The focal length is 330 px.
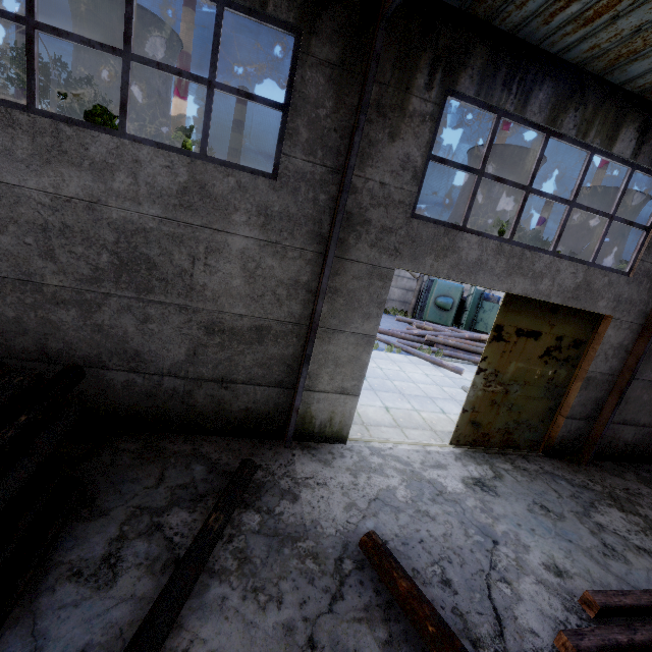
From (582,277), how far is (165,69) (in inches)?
336

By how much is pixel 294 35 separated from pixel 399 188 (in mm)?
2705

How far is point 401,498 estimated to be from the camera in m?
5.88

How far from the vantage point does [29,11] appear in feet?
13.5

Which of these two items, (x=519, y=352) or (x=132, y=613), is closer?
(x=132, y=613)

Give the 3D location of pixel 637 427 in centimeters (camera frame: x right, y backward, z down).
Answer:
(850, -890, 277)

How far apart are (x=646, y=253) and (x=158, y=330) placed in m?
10.2

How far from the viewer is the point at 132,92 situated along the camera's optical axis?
77.9 m

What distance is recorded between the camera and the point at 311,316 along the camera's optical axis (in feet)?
19.7

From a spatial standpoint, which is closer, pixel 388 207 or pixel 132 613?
pixel 132 613

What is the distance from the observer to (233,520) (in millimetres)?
4695

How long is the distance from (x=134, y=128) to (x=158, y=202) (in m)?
97.9

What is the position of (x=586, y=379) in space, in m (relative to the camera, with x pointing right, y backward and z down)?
(6.36, -7.96, 1.31)

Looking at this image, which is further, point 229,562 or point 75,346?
point 75,346

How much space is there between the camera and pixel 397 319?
62.5 feet

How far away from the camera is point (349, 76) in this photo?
16.4 ft

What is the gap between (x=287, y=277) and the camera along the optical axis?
225 inches

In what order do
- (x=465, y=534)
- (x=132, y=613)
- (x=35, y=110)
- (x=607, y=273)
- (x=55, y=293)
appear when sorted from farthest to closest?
(x=607, y=273) → (x=465, y=534) → (x=55, y=293) → (x=35, y=110) → (x=132, y=613)

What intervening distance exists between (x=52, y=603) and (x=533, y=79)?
9725 millimetres

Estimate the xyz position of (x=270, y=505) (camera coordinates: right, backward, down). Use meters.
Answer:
(-0.86, -5.08, 2.80)

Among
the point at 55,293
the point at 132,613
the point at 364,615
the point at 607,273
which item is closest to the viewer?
the point at 132,613

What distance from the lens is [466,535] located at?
540 centimetres

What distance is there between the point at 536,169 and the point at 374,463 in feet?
21.3
